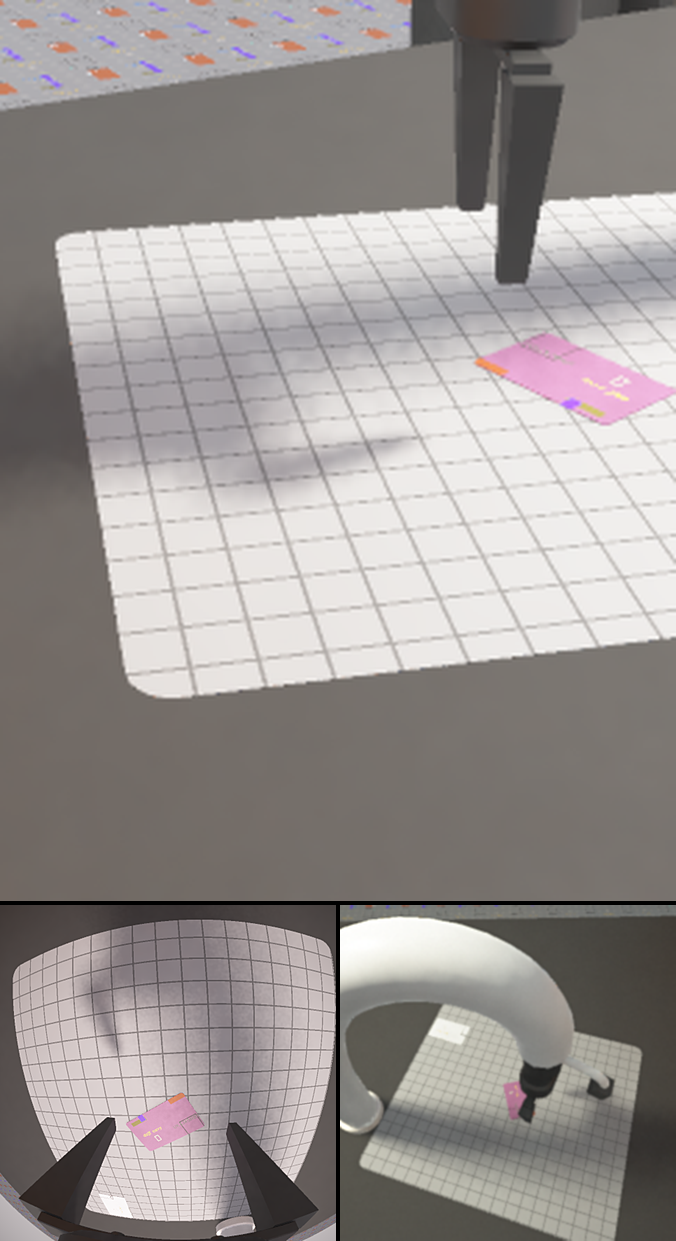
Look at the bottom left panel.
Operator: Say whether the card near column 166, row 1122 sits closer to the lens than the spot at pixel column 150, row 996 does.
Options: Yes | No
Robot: No
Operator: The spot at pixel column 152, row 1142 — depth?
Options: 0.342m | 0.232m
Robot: 0.232m
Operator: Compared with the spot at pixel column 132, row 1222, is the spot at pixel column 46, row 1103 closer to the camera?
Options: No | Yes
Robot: Yes
